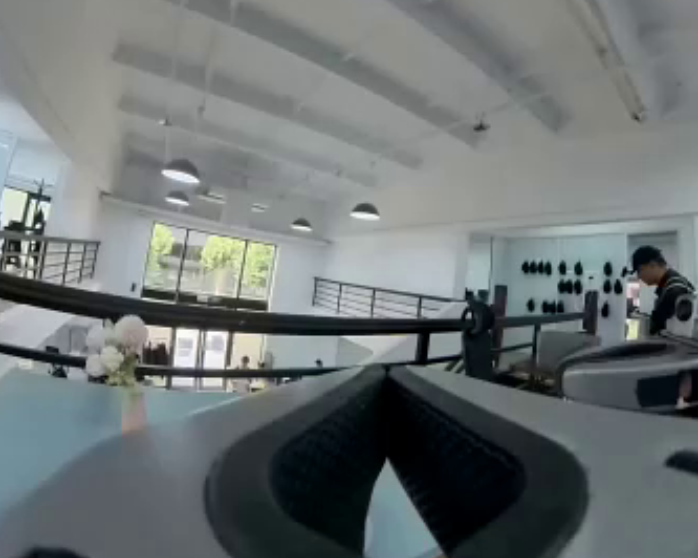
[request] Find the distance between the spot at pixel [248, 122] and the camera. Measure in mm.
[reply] Looks like 5047 millimetres.
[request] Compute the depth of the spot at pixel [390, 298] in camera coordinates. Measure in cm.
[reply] The camera is 632 centimetres from the spot at pixel [390, 298].
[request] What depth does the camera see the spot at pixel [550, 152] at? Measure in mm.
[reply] 4002 millimetres.
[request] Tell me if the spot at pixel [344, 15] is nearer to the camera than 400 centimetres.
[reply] Yes
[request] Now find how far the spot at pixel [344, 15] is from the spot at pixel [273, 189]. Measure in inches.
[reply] Somewhere around 195 inches.
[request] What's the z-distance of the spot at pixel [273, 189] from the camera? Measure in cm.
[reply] It's 724 centimetres away.
